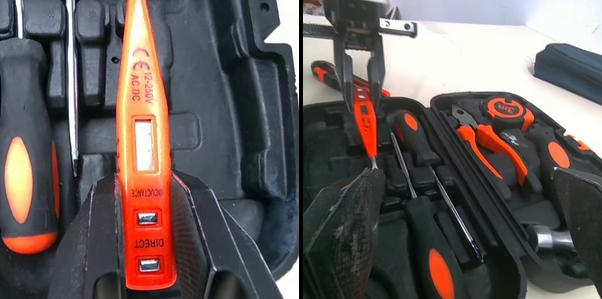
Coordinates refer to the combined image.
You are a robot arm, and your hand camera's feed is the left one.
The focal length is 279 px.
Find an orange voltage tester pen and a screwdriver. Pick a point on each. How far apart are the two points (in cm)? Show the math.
Orange voltage tester pen: pixel (141, 127), depth: about 9.3 cm
Screwdriver: pixel (25, 184), depth: about 10.5 cm
Gap in the image plane: about 4.8 cm
Depth gap = 10.5 - 9.3 = 1.2 cm
Straight-line distance = sqrt(gap in the image plane^2 + depth gap^2) = sqrt(4.8^2 + 1.2^2) = 4.9 cm
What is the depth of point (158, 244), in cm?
8.8
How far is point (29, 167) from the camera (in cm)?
10.6
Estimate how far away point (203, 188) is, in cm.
7.9
